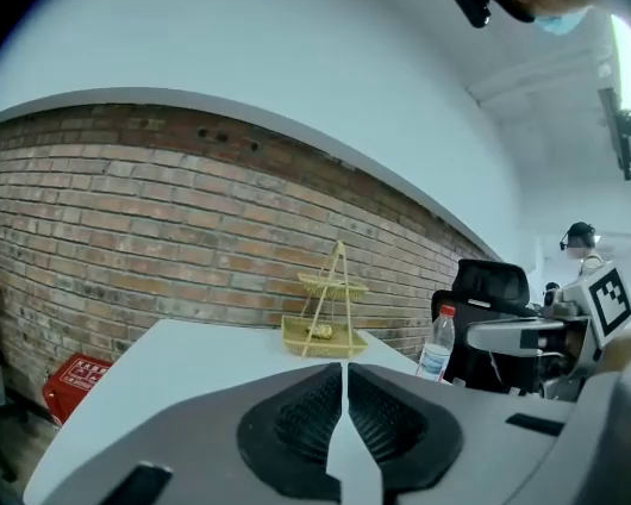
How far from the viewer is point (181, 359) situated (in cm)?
32.7

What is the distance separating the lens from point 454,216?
81.9cm

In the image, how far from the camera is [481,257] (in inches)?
48.23

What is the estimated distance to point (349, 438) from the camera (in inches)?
7.59

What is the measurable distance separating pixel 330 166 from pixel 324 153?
2.30 inches

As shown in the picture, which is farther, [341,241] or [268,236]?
[341,241]

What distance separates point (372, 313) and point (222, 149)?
89.3cm

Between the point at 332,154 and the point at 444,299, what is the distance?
78.8 cm

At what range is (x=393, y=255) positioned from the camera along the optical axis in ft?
2.688

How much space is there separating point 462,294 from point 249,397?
834 millimetres

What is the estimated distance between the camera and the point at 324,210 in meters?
0.694

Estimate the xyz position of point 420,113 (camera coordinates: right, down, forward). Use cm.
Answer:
(49.9, -72.6, 71.5)

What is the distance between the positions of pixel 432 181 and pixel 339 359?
86.8cm

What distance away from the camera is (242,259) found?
593 mm

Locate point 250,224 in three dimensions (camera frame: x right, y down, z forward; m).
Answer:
(-0.217, -0.095, 0.603)

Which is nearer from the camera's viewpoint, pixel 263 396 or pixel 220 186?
pixel 263 396

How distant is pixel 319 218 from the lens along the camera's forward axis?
688 millimetres

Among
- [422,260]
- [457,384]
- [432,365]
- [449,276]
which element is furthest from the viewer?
[449,276]

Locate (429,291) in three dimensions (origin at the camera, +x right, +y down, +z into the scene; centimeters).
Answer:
(67.9, 22.3, 93.4)

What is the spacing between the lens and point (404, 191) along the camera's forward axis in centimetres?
75.9

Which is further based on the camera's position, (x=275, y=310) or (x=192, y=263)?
(x=275, y=310)

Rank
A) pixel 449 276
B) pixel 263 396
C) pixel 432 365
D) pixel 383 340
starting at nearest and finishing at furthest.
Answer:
pixel 263 396, pixel 432 365, pixel 383 340, pixel 449 276

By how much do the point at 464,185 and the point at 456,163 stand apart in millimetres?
147
